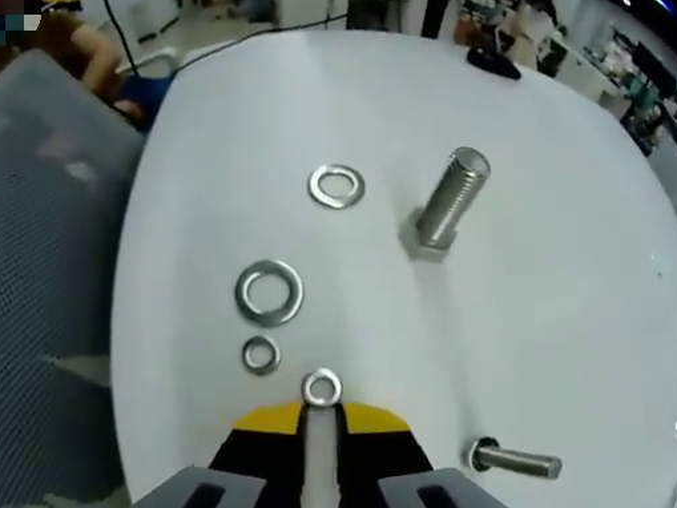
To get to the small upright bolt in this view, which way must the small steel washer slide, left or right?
Right
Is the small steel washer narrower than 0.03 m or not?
Yes
